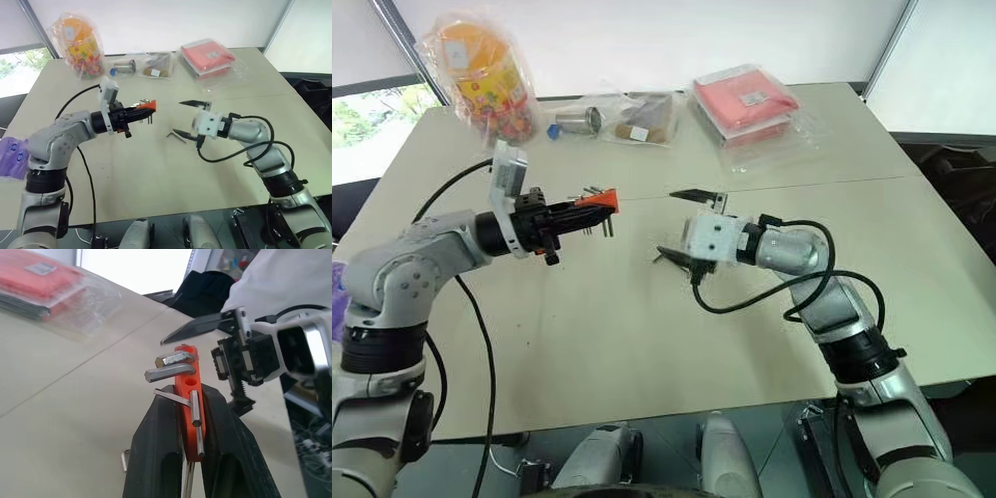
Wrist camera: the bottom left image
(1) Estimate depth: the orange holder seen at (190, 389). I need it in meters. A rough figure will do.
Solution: 0.08 m
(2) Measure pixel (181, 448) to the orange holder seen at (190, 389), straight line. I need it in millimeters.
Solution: 24 mm
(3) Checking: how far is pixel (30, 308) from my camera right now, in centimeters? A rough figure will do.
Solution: 38 cm
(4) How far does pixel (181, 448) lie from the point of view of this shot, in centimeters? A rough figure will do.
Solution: 6 cm
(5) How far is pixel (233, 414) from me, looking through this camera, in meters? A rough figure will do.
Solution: 0.07 m
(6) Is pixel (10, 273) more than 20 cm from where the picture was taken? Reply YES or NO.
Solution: YES
